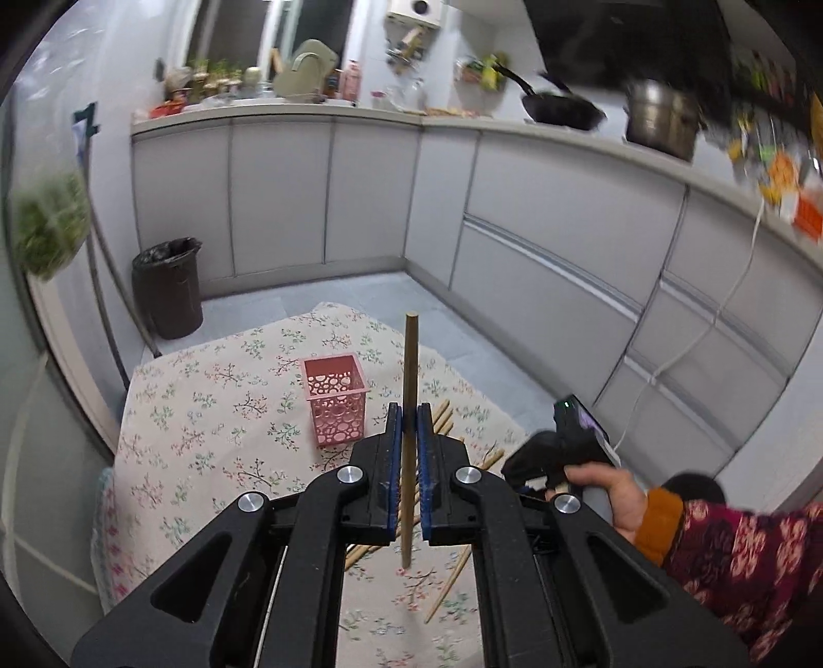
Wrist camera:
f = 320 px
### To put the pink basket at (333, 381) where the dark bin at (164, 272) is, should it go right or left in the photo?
Left.

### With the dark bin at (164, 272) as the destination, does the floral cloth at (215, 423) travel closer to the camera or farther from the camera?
Farther.

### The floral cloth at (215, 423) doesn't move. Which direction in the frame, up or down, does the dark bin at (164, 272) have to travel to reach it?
Down.

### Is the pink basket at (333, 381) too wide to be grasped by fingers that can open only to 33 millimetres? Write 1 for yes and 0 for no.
1

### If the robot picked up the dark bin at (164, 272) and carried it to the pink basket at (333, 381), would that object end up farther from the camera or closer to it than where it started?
Closer.

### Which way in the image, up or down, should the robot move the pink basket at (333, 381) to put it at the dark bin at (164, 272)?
Up.

